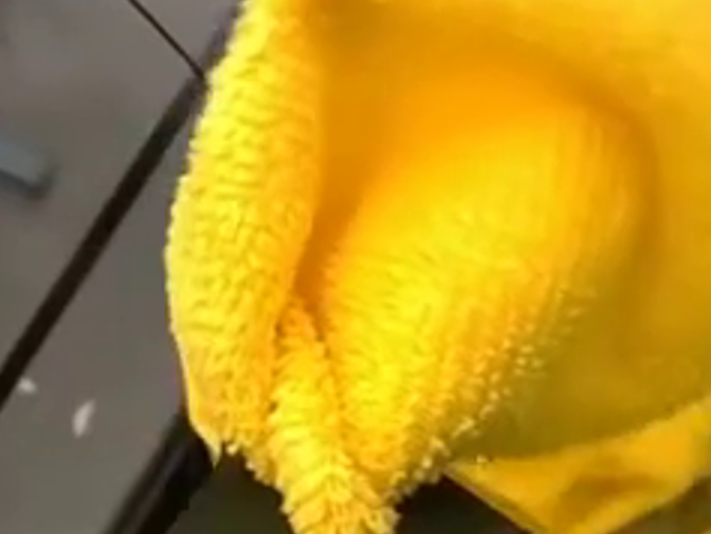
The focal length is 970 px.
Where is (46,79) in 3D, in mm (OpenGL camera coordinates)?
(-794, 480, -2430)

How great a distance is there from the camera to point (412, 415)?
0.282 feet

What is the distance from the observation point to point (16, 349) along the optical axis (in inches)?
78.18

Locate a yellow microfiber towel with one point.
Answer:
[604,160]

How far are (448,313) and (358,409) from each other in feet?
0.042

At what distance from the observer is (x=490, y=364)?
0.303 ft

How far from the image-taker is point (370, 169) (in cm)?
10.1

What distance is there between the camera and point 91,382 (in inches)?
73.15

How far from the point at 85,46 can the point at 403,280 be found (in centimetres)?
249.6

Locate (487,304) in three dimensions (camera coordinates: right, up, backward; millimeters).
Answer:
(12, -4, -94)

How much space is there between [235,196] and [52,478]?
5.984 feet

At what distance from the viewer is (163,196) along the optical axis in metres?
2.032

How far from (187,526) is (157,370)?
69.68 inches

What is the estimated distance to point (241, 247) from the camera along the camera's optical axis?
90 mm

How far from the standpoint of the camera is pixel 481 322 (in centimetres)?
9.3
